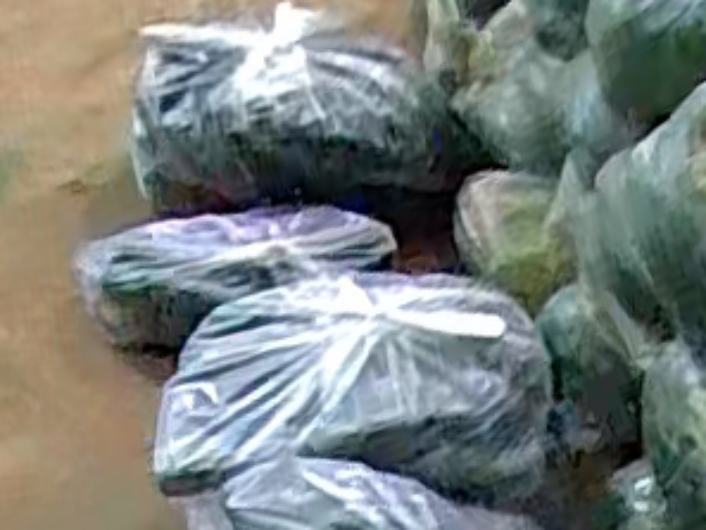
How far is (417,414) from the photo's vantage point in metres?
1.007

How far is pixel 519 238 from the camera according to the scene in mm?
1453

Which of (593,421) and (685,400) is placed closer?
(685,400)

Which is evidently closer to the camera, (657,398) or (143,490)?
(657,398)

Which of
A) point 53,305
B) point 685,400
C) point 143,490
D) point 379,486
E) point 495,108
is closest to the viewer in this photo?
point 379,486

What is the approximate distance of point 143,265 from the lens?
1.317 metres

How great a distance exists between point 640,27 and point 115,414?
0.600 m

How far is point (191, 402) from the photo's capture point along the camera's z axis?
1063mm

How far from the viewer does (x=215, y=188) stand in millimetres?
1567

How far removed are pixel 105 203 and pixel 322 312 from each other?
1.794ft

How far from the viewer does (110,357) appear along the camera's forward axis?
134.3cm

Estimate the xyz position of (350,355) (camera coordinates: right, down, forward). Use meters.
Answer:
(-0.002, 0.071, 1.038)

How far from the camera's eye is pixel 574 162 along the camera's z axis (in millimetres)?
1328

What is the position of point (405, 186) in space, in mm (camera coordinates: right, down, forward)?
(65, -97, 1650)

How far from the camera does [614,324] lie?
4.103ft

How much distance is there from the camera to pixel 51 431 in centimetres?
125.7

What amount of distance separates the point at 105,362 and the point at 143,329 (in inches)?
2.03

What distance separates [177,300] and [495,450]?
0.451 meters

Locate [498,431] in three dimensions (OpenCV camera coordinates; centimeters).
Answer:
(11.0, 12.6, 100.0)

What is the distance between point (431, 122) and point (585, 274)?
0.407 meters

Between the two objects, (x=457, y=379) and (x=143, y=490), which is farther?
(x=143, y=490)

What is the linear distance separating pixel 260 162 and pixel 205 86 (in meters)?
0.106

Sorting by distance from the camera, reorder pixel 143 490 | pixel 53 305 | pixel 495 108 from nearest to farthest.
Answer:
pixel 143 490
pixel 53 305
pixel 495 108
